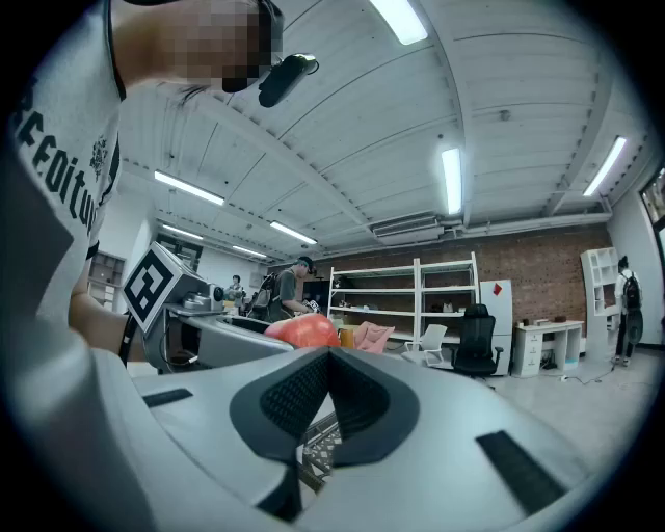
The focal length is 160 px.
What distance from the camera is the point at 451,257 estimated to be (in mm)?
2429

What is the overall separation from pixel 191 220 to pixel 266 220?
199.5 cm

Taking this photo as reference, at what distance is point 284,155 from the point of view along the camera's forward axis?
1.369m

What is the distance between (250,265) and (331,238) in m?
2.913

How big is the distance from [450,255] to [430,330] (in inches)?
56.41

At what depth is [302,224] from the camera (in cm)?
308.8

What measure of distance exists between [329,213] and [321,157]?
1.152 m

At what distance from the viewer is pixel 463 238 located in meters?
2.346

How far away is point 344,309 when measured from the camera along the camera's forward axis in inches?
114.67

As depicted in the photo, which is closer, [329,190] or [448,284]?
[329,190]

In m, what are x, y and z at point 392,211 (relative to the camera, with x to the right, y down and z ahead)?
(0.951, -0.863, 2.447)

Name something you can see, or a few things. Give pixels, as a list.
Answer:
- apple (303, 331)

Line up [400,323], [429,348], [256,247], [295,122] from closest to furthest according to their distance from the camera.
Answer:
[295,122], [429,348], [400,323], [256,247]

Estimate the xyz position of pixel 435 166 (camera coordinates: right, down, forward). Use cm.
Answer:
(115.6, -110.9, 144.1)

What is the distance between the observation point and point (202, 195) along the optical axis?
5.102ft

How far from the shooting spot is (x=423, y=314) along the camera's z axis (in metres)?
2.102

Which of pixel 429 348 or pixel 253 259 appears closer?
pixel 429 348

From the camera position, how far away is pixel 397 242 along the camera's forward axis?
295.4cm
